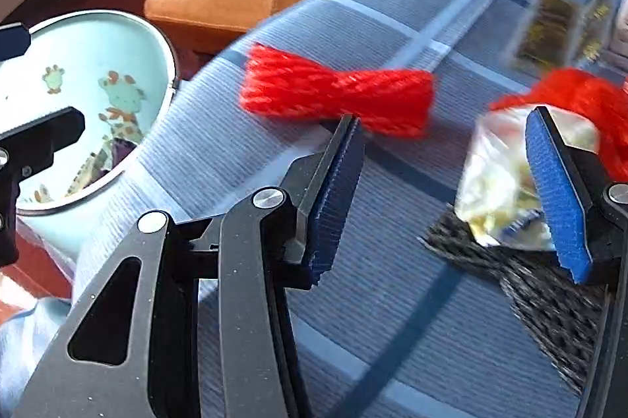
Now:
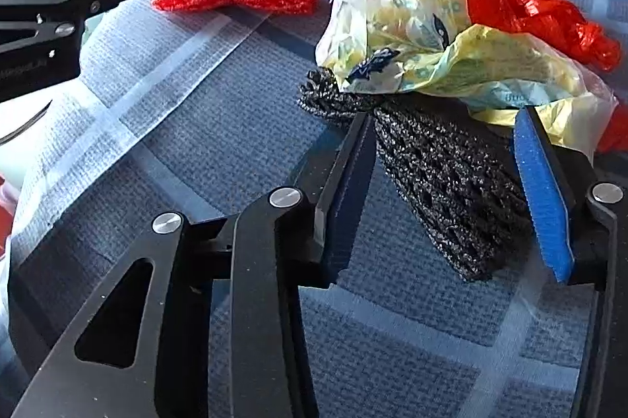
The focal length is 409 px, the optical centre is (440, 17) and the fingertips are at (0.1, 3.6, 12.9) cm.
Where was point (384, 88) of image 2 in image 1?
[528, 245]
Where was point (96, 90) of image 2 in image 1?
[177, 196]
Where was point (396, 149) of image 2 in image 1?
[534, 299]
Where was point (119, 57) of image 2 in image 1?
[202, 159]
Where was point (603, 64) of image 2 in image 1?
out of view
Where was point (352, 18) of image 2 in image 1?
[497, 176]
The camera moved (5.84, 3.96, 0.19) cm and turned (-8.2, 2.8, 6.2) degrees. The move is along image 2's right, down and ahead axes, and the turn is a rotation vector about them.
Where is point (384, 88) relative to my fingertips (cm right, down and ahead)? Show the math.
Same point in image 1: (528, 245)
Lens distortion: too large to triangulate
Depth by eye ≈ 15.6 cm
Right of the camera = (x − centre x) × depth ÷ focal length = (384 − 440) × 15.6 ÷ 409 = -2.1 cm
Down from the camera = (y − centre y) × depth ÷ focal length = (88 − 17) × 15.6 ÷ 409 = 2.7 cm
Offset = (right, down, depth) − fingertips = (-2.1, 2.7, 15.6) − (0.1, 3.6, 12.9) = (-2.2, -0.9, 2.7) cm
Is that point where the fingertips would close? no
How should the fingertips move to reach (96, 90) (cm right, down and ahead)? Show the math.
Same point in image 1: (177, 196)
Lens distortion: too large to triangulate
Depth by eye ≈ 16.1 cm
Right of the camera ≈ -18.8 cm
Down from the camera ≈ 4.0 cm
Offset = (right, down, depth) − fingertips = (-18.8, 4.0, 16.1) − (0.1, 3.6, 12.9) = (-18.9, 0.4, 3.2) cm
Is that point where the fingertips would close? no
